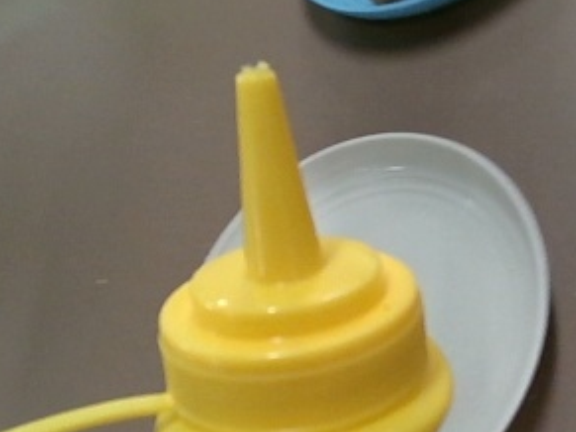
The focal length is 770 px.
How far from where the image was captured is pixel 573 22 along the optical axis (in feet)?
1.271

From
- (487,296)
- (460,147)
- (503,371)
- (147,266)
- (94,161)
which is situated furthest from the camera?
(94,161)

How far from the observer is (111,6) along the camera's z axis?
2.167 ft

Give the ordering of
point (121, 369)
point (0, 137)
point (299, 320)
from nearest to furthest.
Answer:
point (299, 320) → point (121, 369) → point (0, 137)

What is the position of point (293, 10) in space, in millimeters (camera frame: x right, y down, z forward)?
(5, -135, 523)

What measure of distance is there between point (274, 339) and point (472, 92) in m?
0.325

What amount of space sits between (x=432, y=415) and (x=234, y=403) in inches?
1.13

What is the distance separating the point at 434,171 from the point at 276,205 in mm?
272

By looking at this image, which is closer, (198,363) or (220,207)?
(198,363)

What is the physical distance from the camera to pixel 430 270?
1.178 ft

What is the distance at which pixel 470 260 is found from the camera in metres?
0.348

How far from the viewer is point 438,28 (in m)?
0.440

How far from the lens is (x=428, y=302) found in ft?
1.154

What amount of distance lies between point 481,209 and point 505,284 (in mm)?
40

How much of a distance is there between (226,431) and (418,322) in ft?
0.103

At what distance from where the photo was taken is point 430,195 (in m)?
0.373

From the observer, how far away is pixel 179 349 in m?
0.110

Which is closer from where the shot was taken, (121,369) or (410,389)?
(410,389)

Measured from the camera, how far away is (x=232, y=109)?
0.512 meters

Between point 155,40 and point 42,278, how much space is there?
7.66 inches

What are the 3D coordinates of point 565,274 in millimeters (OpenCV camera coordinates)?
(122, 25, 324)

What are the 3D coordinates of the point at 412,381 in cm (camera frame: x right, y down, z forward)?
(1.8, 2.4, 11.0)
